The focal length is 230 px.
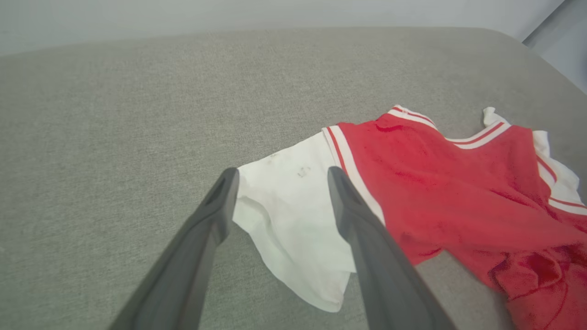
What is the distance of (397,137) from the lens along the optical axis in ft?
0.74

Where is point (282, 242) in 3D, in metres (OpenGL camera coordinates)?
(-0.006, -0.062, -0.164)

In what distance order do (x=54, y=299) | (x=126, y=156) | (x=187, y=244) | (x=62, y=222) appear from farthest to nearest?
(x=126, y=156) → (x=62, y=222) → (x=54, y=299) → (x=187, y=244)

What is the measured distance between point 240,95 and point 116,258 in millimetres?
180

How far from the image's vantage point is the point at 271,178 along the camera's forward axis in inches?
7.50

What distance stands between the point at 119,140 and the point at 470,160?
0.34m

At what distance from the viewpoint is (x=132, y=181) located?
179mm

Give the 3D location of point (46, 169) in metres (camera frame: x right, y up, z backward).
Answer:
(-0.203, -0.009, -0.176)

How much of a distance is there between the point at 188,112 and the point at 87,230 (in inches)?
4.98

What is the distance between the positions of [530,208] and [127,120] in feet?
1.27

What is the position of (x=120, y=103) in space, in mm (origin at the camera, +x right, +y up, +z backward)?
(-171, 55, -220)

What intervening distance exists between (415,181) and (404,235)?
5.5 cm

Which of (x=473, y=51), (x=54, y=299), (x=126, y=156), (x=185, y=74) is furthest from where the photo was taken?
(x=473, y=51)

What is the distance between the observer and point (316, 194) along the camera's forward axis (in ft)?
0.62

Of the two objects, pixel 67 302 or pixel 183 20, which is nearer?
pixel 67 302

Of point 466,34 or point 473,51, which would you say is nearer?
point 473,51

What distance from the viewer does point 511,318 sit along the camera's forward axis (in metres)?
0.17

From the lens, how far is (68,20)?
0.38 meters

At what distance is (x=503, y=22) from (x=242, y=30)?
3.145 ft

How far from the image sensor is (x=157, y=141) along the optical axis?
0.20 meters

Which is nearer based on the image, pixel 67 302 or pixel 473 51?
pixel 67 302

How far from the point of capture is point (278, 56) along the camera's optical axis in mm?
296

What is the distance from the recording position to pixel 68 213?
0.16 meters
